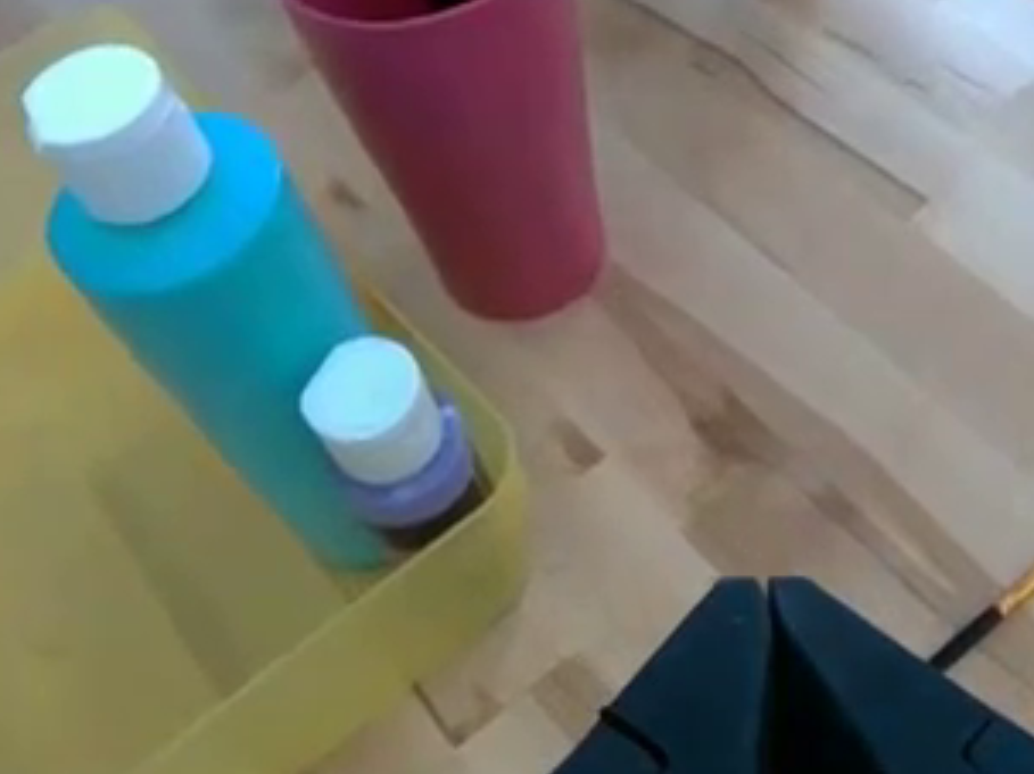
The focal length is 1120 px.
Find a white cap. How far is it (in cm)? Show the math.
Position in the image: (114, 127)
Endpoints: (64, 60), (169, 211)
Apparent span = sqrt((169 - 64)^2 + (211 - 60)^2) = 184 px
Physical span: about 3.3 cm
Distance = focal length * physical span / apparent span = 1120 * 3.3 / 184 = 20.1 cm
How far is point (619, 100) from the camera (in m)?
0.42
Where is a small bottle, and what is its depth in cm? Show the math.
Position in the image: (380, 417)
Endpoints: (335, 470), (452, 407)
Apparent span = sqrt((452 - 335)^2 + (470 - 407)^2) = 133 px
Physical span: about 2.9 cm
Distance = focal length * physical span / apparent span = 1120 * 2.9 / 133 = 24.4 cm
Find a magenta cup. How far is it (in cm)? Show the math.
Position in the image: (455, 80)
Endpoints: (343, 106), (581, 58)
Apparent span = sqrt((581 - 343)^2 + (106 - 58)^2) = 243 px
Physical span: about 6.4 cm
Distance = focal length * physical span / apparent span = 1120 * 6.4 / 243 = 29.5 cm
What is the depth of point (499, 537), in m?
0.28
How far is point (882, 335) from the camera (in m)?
0.36
